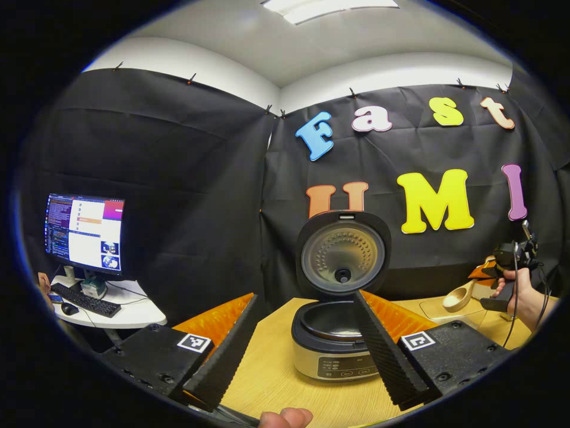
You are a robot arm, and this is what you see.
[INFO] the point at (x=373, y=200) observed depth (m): 0.77
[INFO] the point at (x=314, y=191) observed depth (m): 0.96
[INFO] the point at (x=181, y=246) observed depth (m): 0.77
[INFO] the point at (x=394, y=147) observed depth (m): 0.73
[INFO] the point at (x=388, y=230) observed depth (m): 0.35
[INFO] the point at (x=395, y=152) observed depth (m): 0.73
